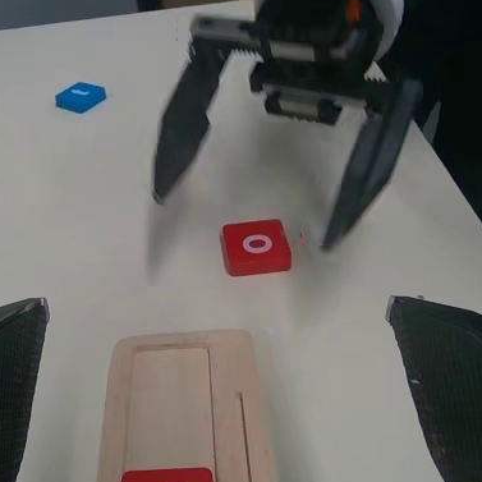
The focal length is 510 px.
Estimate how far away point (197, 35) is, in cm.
22.0
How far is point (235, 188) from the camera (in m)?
0.30
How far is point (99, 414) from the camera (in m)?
0.20
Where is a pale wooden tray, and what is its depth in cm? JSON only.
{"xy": [184, 393], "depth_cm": 19.8}
